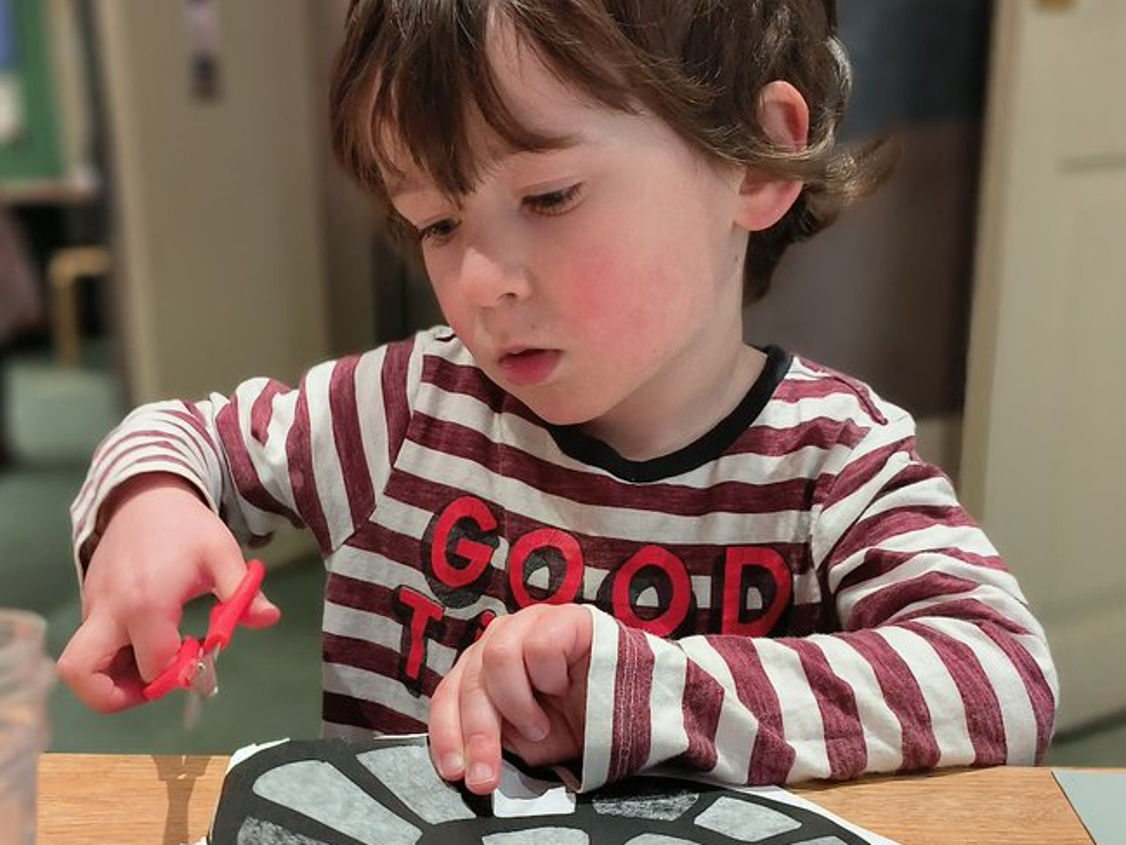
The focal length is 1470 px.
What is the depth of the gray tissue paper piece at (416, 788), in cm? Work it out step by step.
Edge pixels: (381, 744), (460, 820)
Physical size ~ 3.8 cm
Size in pixels = sqrt((460 - 381)**2 + (820 - 744)**2) = 110 px
Depth = focal length * physical size / size in pixels = 1470 * 3.8 / 110 = 50.8 cm
